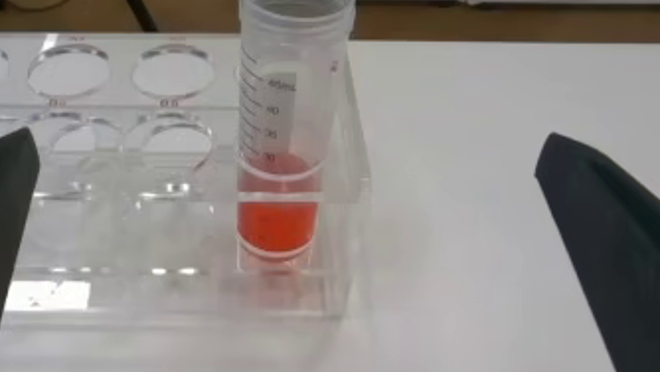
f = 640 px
**Could you tell me how far apart point (465, 234) and point (105, 347) really are?**
roughly 14.9 cm

**Could you figure out which of point (465, 234) and point (550, 129) is farther away?**
point (550, 129)

**What's the camera depth reading for point (635, 34)?**
roughly 171.9 cm

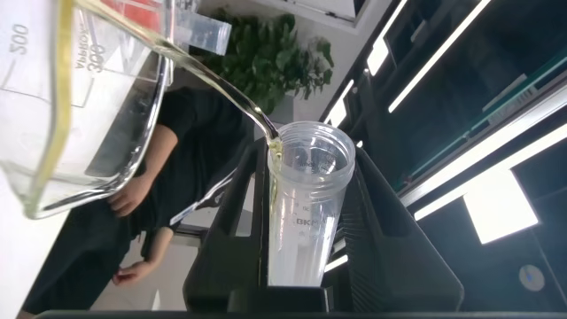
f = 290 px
**Could you tell me how far apart point (446, 105) and point (462, 113) really are?**
roughly 25.6 cm

**Could you figure out which of point (462, 113) and point (42, 177) is farther away?**
point (462, 113)

**What's the camera depth reading for point (446, 105)?**
roughly 349.6 cm

